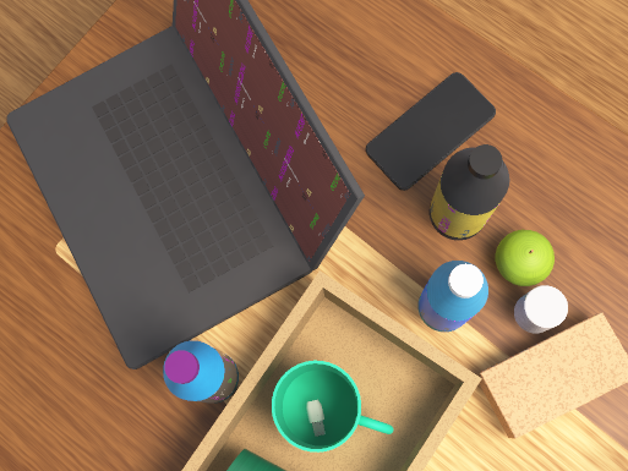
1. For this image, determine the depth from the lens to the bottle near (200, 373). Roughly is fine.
0.77 m.
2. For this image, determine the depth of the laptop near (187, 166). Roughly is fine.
0.97 m.
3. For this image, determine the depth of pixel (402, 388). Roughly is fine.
0.92 m.
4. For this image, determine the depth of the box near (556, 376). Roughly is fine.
0.88 m.
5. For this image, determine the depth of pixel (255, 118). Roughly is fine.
0.89 m.
